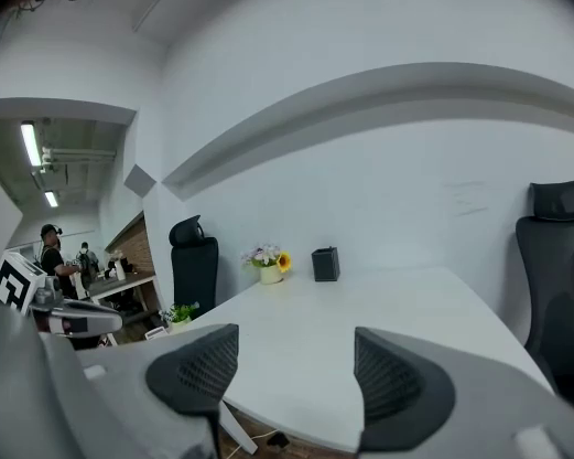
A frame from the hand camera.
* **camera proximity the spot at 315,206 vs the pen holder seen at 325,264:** pen holder seen at 325,264
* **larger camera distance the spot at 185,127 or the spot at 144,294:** spot at 144,294
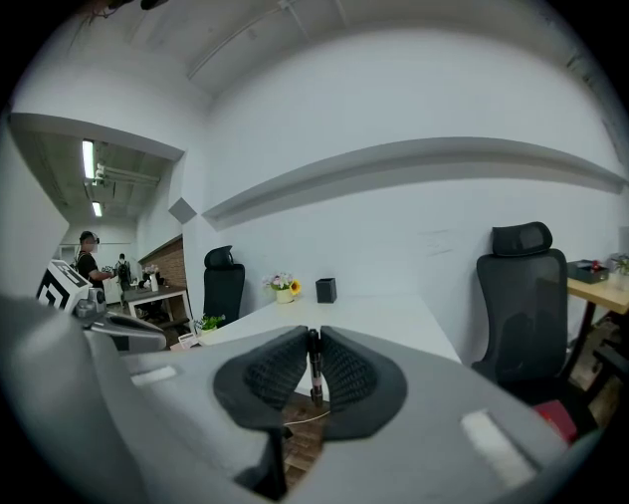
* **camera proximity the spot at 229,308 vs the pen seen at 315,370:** pen seen at 315,370
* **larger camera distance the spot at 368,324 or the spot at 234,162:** spot at 234,162
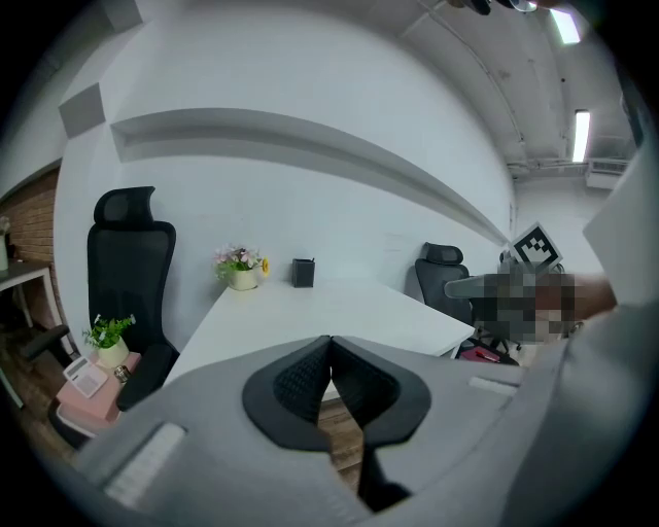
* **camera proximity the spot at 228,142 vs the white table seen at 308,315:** white table seen at 308,315
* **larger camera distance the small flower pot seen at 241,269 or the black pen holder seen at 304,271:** black pen holder
